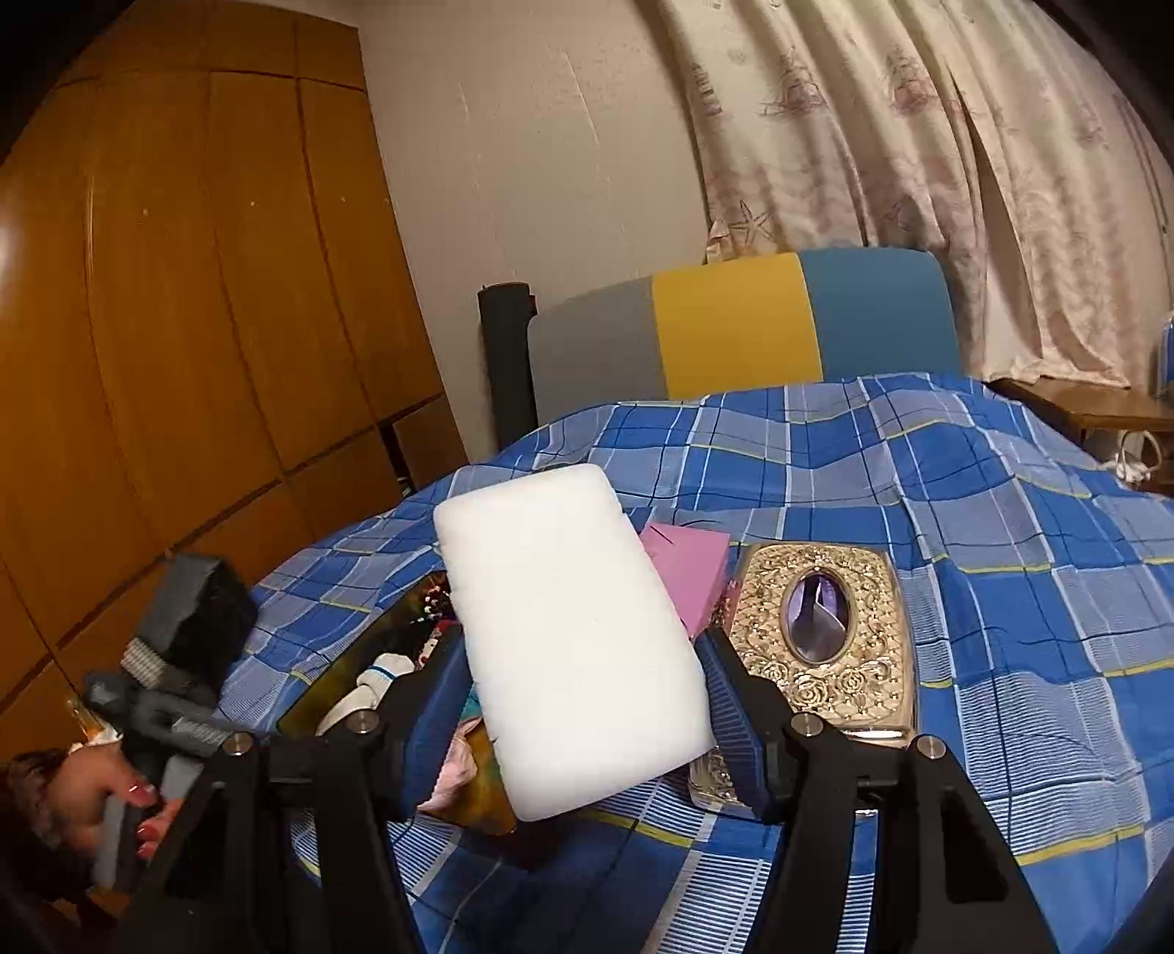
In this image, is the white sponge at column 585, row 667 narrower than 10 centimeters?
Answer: Yes.
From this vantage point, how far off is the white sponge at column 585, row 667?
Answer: Approx. 113 millimeters.
